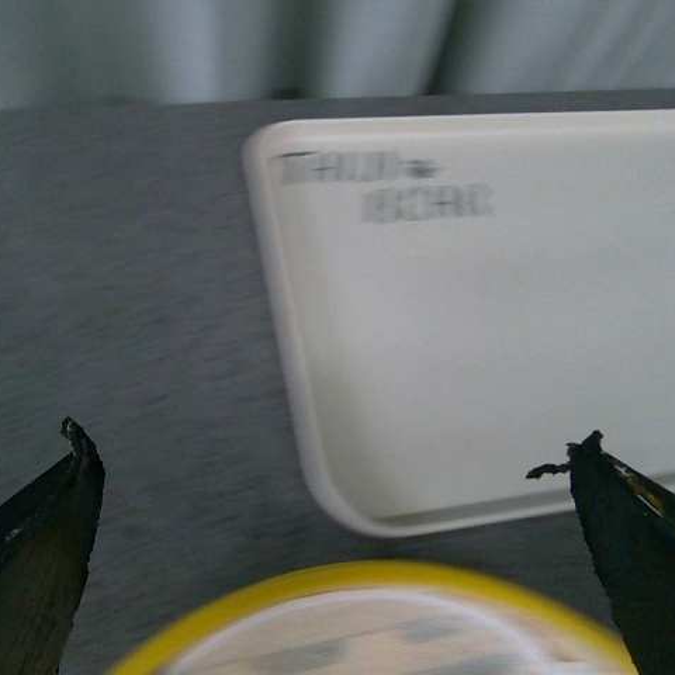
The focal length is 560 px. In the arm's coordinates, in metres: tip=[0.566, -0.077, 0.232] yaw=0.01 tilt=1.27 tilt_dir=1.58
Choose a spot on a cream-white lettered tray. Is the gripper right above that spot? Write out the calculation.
Cream-white lettered tray: at (425, 362)
Where the gripper would land: (301, 598)
Gap right in the image ≈ 0.066 m
Gap up in the image ≈ 0.129 m
Image right, in the arm's axes = (cos(yaw), sin(yaw)) = (cos(0.01), sin(0.01)) = (1.000, 0.010)
Image up, in the arm's axes = (-sin(yaw), cos(yaw)) = (-0.010, 1.000)
Move = gap right * image right + gap up * image up = 0.066 * (1.000, 0.010) + 0.129 * (-0.010, 1.000) = (0.065, 0.130) m
Target = tip + move = (0.566, -0.077) + (0.065, 0.130) = (0.631, 0.053) m
Distance to move = sqrt(0.065^2 + 0.130^2) = 0.145 m
Lined up (within 0.02 m)? 0.145 >= 0.02, so no
